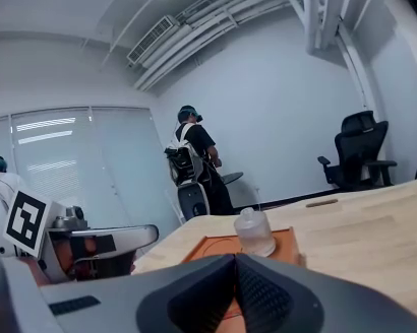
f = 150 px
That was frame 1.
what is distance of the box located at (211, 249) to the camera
35 cm.
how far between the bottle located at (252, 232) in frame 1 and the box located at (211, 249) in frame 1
15 cm.
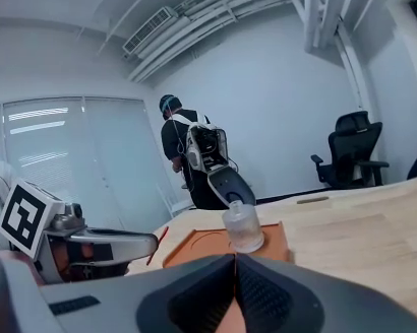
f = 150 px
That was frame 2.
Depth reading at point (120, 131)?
224 cm.
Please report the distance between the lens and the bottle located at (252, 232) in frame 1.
25 cm.
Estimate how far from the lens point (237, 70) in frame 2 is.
202 cm.
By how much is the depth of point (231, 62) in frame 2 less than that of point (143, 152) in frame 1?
44 cm.
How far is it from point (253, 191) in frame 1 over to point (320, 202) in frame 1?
186 cm.
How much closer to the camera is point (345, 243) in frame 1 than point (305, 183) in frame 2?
159 cm.
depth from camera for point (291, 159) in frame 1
188 cm.
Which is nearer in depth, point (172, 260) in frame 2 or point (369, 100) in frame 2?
Point (172, 260) in frame 2.
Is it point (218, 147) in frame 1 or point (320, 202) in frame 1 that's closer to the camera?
Point (320, 202) in frame 1.
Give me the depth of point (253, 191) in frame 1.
228 cm.
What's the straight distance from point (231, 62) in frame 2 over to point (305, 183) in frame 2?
205 cm.
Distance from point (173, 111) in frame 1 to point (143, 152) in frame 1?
93 cm.
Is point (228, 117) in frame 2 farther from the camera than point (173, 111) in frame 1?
Nope.
